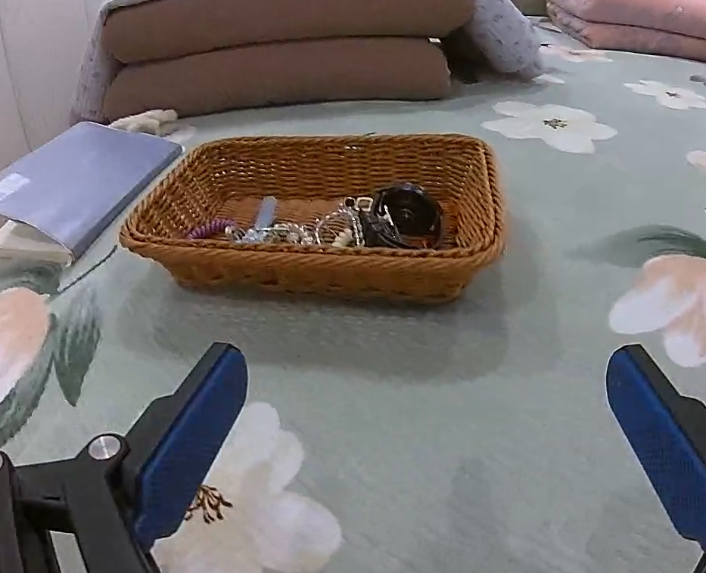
Prompt: Find how much deeper the book at <70, 179> is than the point at <318, 326> in this image. Report lengths in inches.
Response: 5.9 inches.

Prompt: how far away is the book at <70, 179> from the pink blanket at <645, 17>
Report lengths in inches.
Response: 55.5 inches.

Prompt: What is the distance between the brown wicker basket at <479, 179> and the point at <180, 157>, measured point to point in inches?
Response: 16.8 inches.

Prompt: Camera-to-pink blanket at <645, 17> range in inches?
Response: 38.1 inches.

